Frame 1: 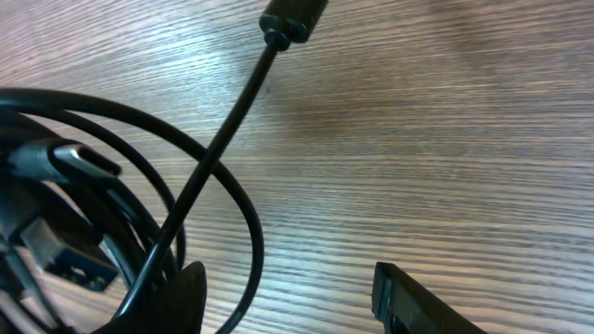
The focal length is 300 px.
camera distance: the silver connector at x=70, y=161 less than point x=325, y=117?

Yes.

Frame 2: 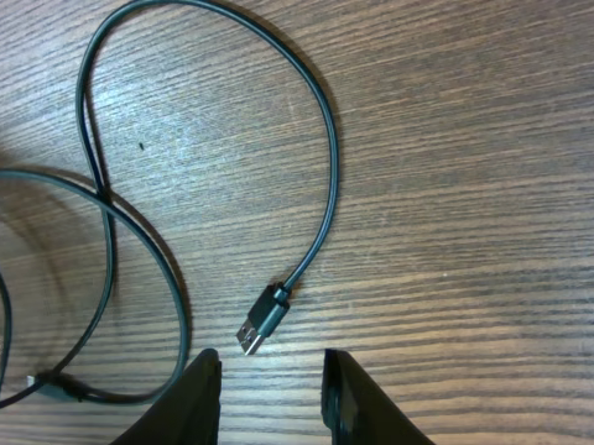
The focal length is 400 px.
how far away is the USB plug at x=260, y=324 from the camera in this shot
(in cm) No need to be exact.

Approx. 17 centimetres.

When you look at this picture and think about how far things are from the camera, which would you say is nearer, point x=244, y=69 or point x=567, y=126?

Point x=567, y=126.

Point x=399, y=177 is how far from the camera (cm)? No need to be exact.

Approx. 15 centimetres.

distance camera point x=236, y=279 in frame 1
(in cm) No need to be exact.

Approx. 22 centimetres.

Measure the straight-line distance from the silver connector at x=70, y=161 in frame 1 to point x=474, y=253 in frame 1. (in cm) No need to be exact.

Approx. 17 centimetres.

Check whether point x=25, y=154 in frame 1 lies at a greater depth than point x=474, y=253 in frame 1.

No.

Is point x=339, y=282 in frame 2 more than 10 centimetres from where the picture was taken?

Yes.

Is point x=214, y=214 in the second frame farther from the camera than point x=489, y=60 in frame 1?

Yes.

